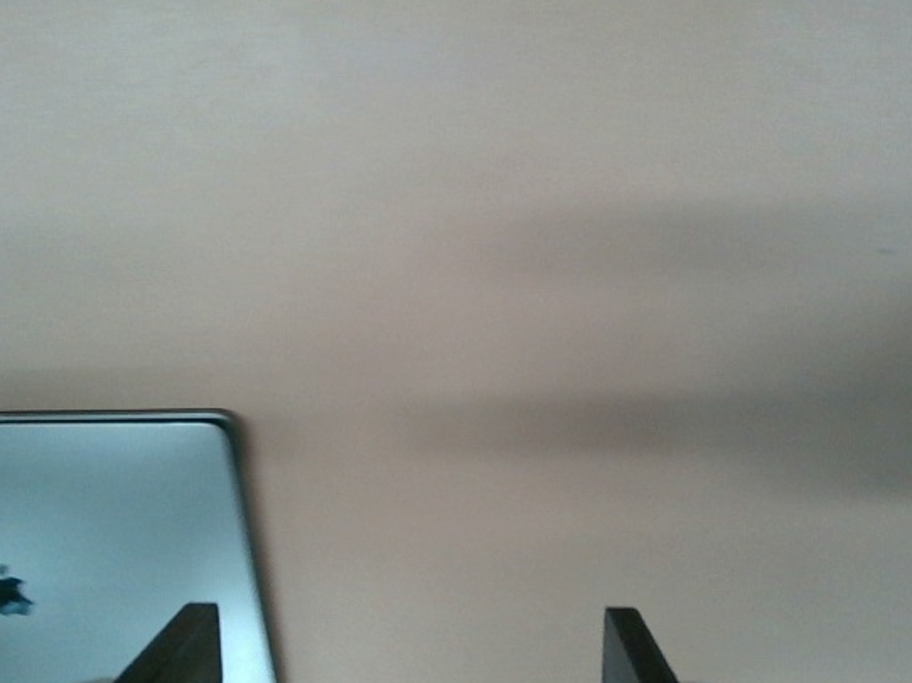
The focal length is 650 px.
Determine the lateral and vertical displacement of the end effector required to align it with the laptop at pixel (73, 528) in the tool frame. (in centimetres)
To center the laptop at pixel (73, 528) on the tool axis, the gripper moves 20.7 centimetres to the left and 4.5 centimetres down.
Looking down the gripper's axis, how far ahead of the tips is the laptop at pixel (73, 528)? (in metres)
The approach depth from the fingertips to the laptop at pixel (73, 528) is about 0.200 metres.
